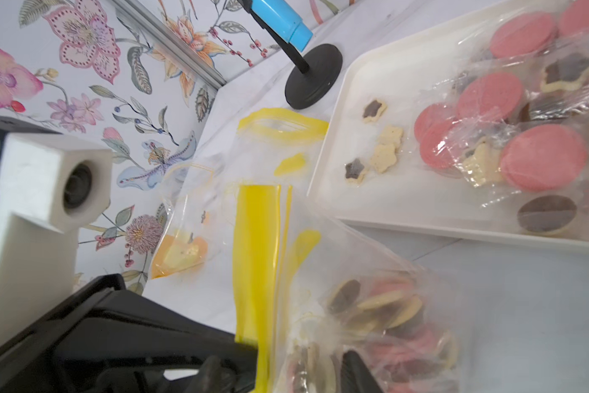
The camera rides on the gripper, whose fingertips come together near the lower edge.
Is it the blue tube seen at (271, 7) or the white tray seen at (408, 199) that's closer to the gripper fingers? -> The white tray.
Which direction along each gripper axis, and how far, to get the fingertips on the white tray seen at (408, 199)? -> Right by 5.1 inches, down by 0.9 inches, forward by 7.8 inches.
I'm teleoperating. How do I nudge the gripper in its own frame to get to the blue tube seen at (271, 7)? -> Left by 0.4 inches, up by 5.7 inches, forward by 13.4 inches.
